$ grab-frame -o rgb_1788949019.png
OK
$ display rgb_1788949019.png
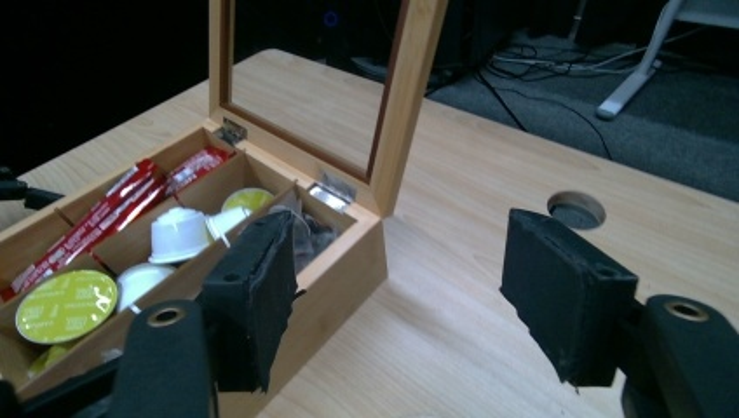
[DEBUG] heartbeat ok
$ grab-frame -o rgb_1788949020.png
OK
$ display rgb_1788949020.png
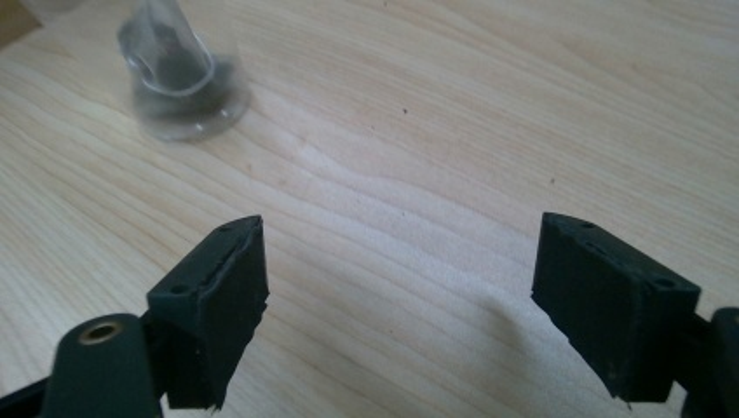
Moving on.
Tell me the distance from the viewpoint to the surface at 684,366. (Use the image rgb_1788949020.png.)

62 millimeters

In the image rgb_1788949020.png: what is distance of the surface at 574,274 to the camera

79 millimeters

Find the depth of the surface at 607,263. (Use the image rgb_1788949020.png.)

69 millimeters

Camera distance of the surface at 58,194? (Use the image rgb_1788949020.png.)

146 millimeters

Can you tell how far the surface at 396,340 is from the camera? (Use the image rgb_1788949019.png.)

280 millimeters

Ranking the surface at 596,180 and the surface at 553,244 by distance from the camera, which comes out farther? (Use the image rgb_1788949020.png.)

the surface at 596,180

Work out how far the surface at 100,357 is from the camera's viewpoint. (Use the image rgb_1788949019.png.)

228 millimeters

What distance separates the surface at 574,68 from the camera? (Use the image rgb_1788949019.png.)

1725 millimeters

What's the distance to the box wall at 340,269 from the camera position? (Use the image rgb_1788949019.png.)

252 millimeters

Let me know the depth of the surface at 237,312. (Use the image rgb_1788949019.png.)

68 millimeters

